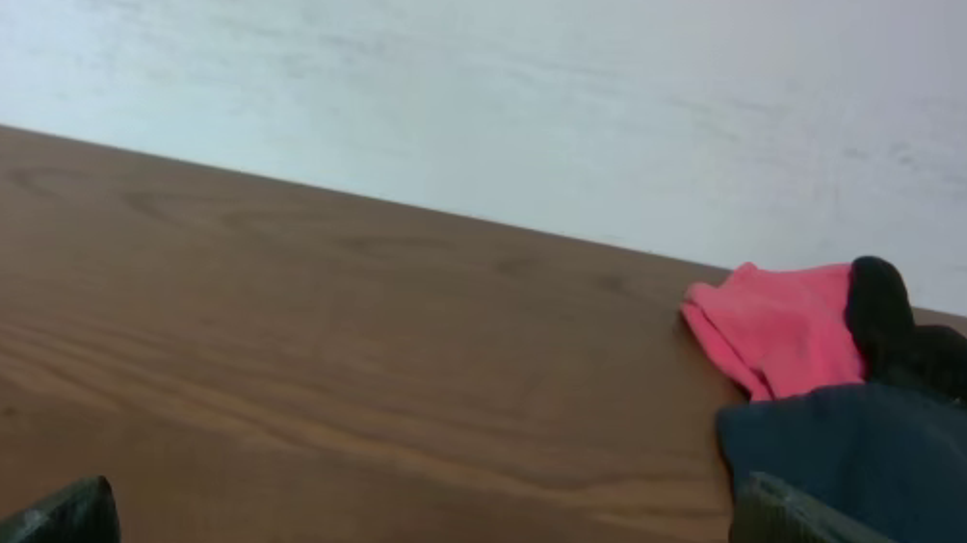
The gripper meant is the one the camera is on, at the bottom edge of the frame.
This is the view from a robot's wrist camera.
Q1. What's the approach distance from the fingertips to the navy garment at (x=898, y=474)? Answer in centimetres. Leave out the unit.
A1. 17.4

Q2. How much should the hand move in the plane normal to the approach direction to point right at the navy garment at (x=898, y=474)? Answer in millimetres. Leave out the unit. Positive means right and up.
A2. 237, -137

